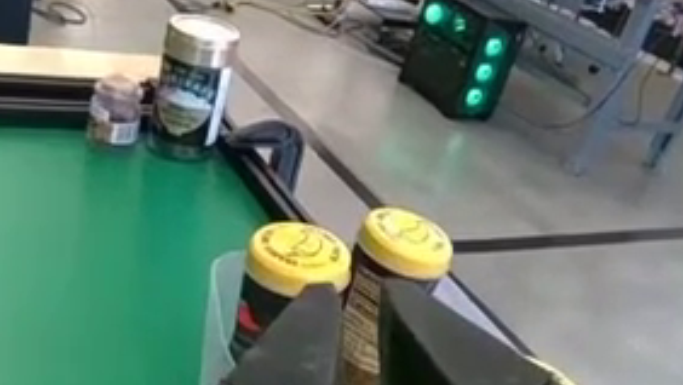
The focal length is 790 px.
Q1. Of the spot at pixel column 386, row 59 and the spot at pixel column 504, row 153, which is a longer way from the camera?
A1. spot at pixel column 386, row 59

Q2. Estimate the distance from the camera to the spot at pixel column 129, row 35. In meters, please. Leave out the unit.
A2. 3.39

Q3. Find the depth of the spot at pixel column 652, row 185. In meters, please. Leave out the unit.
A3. 3.53

